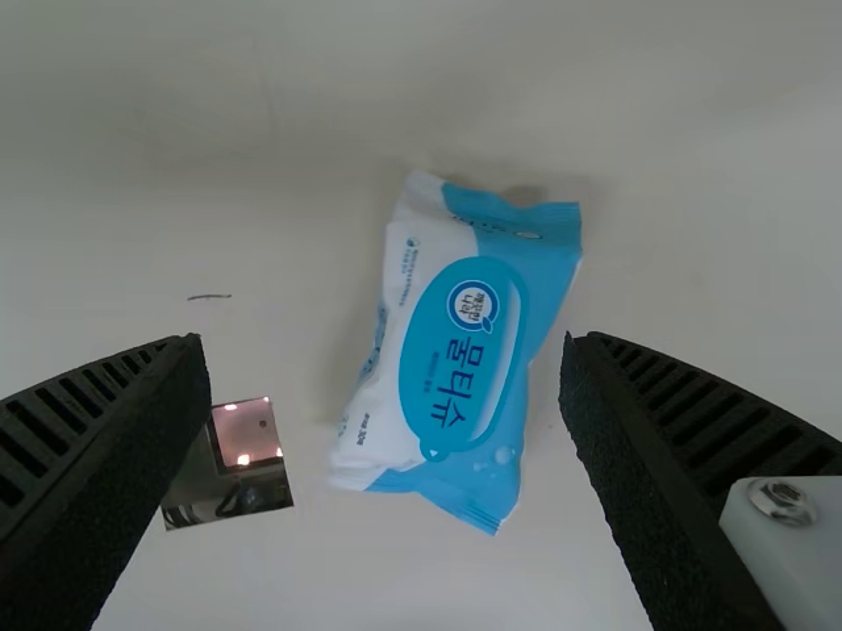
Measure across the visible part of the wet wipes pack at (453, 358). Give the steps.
Physical size ≈ 13.6 cm
Endpoints: (418, 492), (496, 196)
Apparent size = √((496 − 418)² + (492 − 196)²) = 306 px
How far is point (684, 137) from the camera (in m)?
0.251
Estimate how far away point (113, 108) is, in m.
0.263
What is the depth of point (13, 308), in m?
0.272
